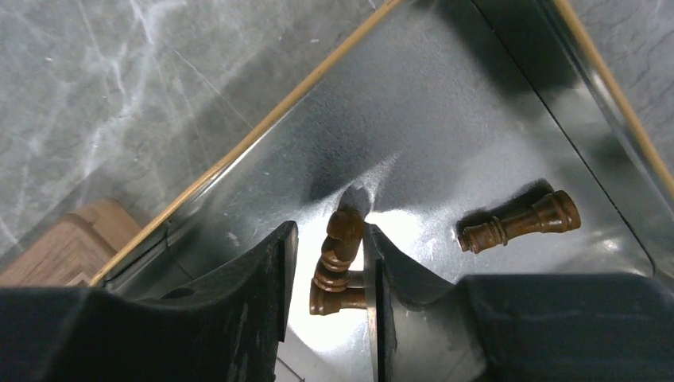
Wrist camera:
**Question:** distance camera pixel x=85, y=154
Give it in cm.
**Answer:** 16.7

**Question:** Tell me how far into the scene pixel x=176, y=276 sits, measured from the camera. Give it in cm.
**Answer:** 17.9

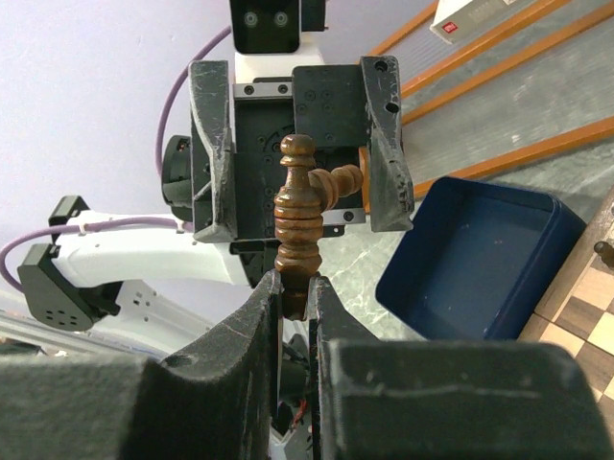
**Question:** distance camera pixel x=404, y=275
Give it in cm.
**Answer:** 55.0

**Question:** Tell me how far into the scene pixel x=466, y=82 sits, measured from the camera. Give it in cm.
**Answer:** 65.7

